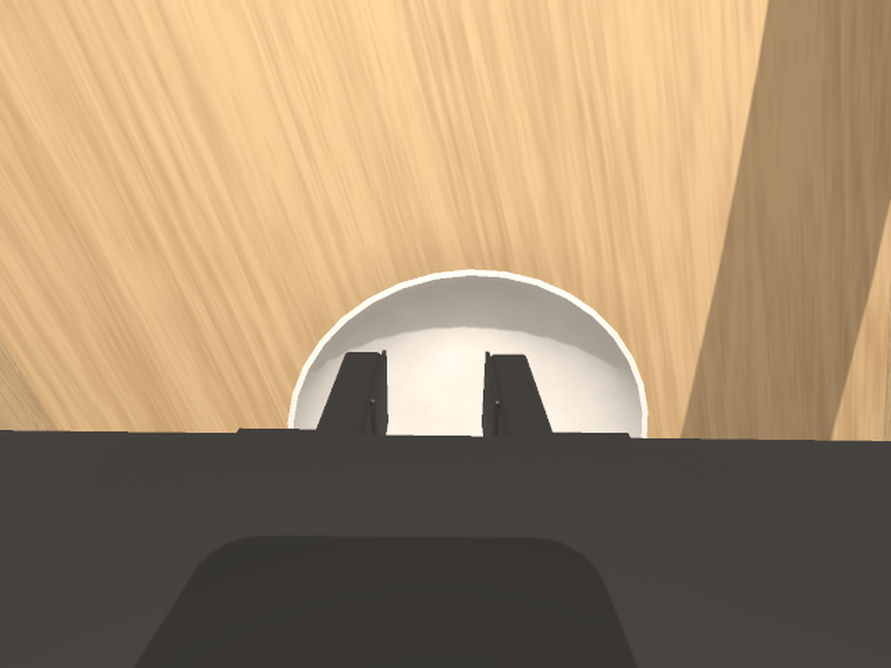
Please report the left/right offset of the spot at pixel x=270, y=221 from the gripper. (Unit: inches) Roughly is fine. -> Just about 4 in left.
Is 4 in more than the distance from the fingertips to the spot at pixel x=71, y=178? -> No.
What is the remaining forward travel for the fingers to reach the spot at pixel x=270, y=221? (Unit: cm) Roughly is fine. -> I'd say 16 cm.
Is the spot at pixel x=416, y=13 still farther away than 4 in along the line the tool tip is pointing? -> Yes.
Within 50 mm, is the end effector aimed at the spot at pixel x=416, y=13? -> No.
